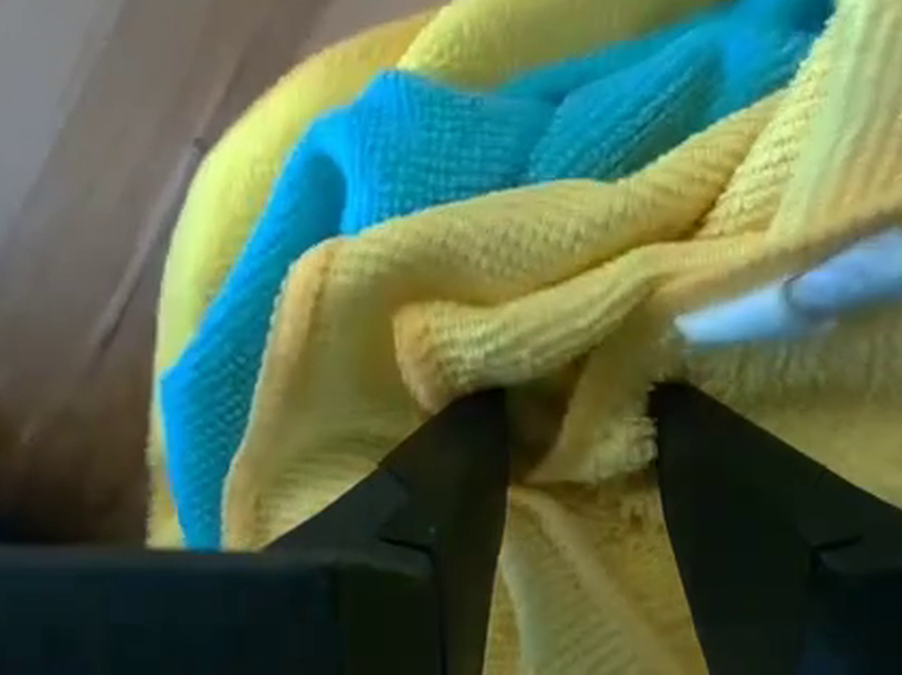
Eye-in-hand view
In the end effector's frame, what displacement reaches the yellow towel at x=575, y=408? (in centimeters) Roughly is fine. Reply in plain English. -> That's 0 centimeters left, 1 centimeter up and 1 centimeter back.
